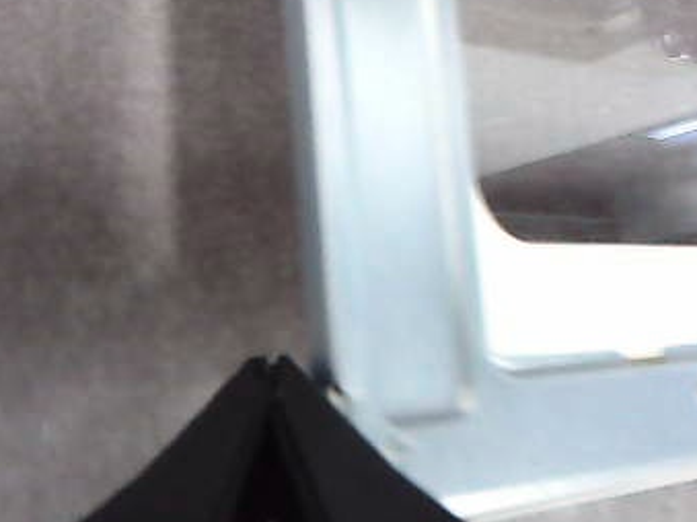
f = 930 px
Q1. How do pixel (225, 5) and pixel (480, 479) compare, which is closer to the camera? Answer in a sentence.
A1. Comparing how far pixel (225, 5) and pixel (480, 479) are from the camera, the nearer is pixel (480, 479).

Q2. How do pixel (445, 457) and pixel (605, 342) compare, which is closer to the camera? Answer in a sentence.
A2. Comparing how far pixel (445, 457) and pixel (605, 342) are from the camera, the nearer is pixel (445, 457).

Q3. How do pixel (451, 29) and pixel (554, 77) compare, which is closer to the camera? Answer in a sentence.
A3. Comparing how far pixel (451, 29) and pixel (554, 77) are from the camera, the nearer is pixel (451, 29).

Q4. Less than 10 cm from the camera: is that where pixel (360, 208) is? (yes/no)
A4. No

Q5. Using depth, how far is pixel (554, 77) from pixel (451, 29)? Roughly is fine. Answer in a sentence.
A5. The segment joining pixel (554, 77) and pixel (451, 29) has a length of 10 cm.

